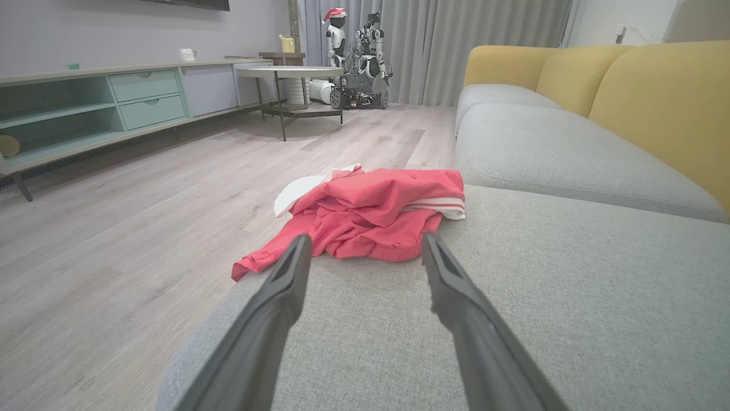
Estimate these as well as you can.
The camera's distance to the round table located at (291, 75) comes out to 185.9 centimetres.
The garment located at (370, 214) has a depth from the camera of 28.3 centimetres.
The vector from point (663, 116) to the round table located at (291, 75) has a length of 188.3 centimetres.
